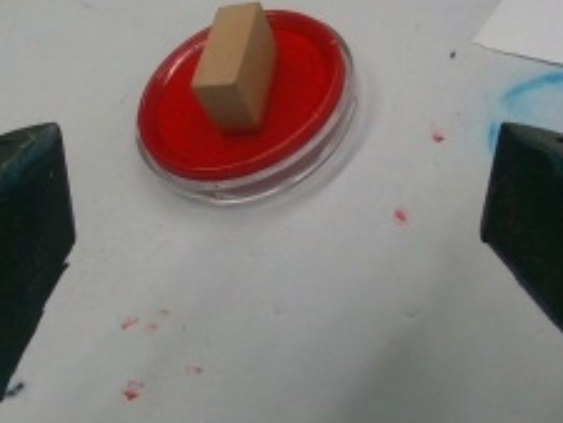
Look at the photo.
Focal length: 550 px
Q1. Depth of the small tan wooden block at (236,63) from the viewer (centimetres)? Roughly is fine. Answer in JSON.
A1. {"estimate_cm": 16}

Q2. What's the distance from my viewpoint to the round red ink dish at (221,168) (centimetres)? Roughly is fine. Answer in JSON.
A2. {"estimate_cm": 17}

